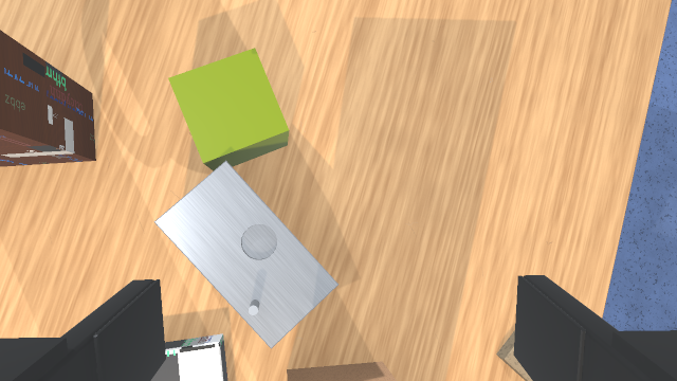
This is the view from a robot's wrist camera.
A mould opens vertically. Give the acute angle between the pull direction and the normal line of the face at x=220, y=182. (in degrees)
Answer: 0
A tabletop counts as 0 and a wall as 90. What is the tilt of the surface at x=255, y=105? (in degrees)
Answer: 0
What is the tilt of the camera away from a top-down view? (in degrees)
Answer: 9
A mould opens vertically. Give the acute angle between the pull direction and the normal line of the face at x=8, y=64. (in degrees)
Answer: 90
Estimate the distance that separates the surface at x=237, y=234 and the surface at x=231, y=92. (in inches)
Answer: 3
